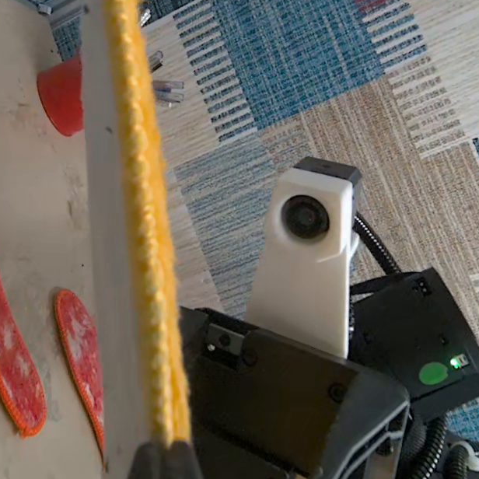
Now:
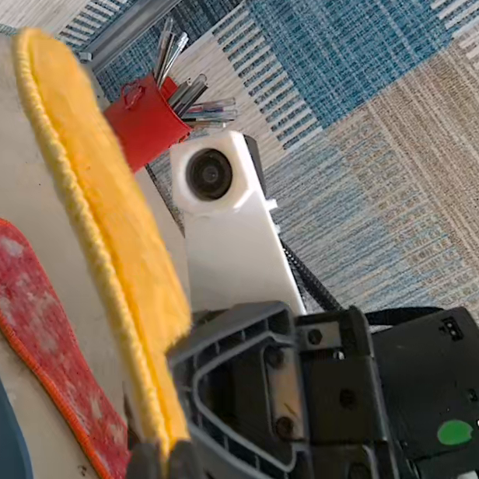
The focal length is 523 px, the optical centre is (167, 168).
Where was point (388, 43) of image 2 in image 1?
[329, 64]
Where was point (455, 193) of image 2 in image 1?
[361, 210]
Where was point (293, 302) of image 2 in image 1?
moved
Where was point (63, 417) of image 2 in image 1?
out of view
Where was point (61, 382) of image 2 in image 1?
out of view
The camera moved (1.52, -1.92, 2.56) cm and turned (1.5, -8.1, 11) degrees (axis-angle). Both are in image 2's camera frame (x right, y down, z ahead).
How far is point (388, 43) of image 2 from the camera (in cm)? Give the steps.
Match in image 1: (329, 64)
Lens distortion: small, but non-square pixels can throw off triangulation
Estimated depth ≈ 69.9 cm
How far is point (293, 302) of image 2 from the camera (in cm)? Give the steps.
Match in image 1: it moved, so can't triangulate
Estimated depth ≈ 22.0 cm
